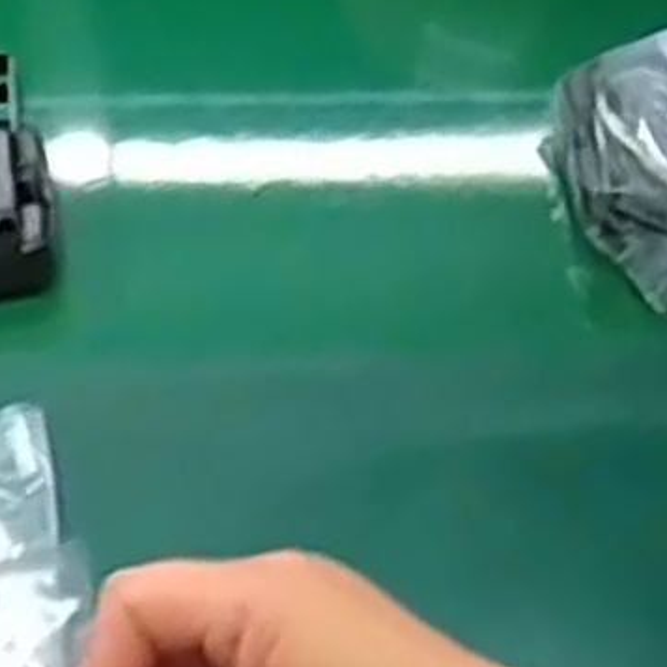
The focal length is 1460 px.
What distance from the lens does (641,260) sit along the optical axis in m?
0.516

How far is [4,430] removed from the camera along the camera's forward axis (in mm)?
475

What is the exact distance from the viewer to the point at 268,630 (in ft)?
1.065

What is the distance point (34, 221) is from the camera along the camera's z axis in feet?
1.698

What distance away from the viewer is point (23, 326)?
0.537 metres

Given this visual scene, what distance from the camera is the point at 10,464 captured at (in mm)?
468

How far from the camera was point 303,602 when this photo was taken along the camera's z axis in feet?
1.081

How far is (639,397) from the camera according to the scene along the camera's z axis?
1.629 ft

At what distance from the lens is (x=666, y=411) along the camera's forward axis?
492mm
